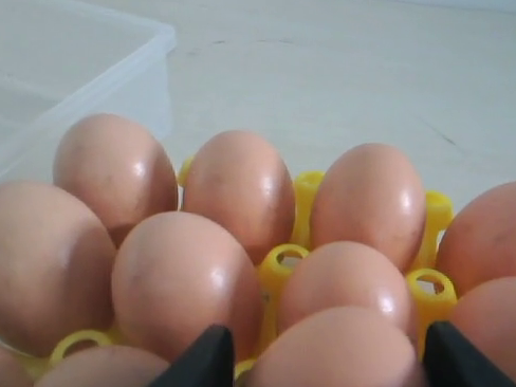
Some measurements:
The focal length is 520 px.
If a plan requires the matte brown egg located at (54,249) to be left of the gripper in the camera view, is that requirement met?
Options: yes | no
Answer: yes
Laying a cloth over one half of the frame, right or left, which half leaves the matte brown egg located at (54,249) covered?
Options: left | right
Answer: left
